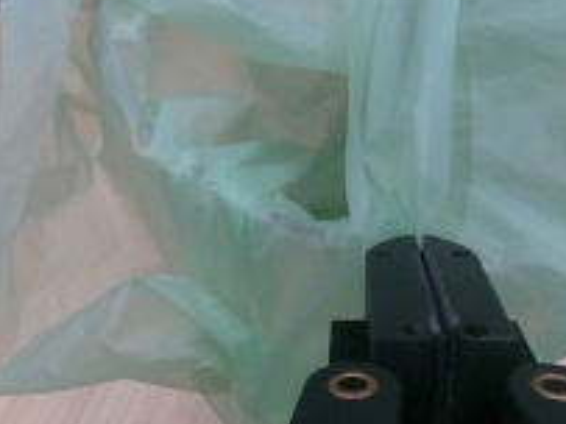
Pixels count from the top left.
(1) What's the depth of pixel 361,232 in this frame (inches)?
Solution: 5.2 inches
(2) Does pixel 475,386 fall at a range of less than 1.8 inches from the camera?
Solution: No
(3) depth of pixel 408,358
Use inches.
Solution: 3.1 inches
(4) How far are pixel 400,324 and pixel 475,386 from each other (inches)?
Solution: 0.5 inches
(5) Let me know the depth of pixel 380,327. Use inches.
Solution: 3.2 inches
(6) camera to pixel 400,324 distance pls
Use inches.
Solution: 3.2 inches
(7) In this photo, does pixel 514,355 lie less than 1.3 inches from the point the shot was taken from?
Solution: No
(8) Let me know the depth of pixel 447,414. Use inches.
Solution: 3.1 inches
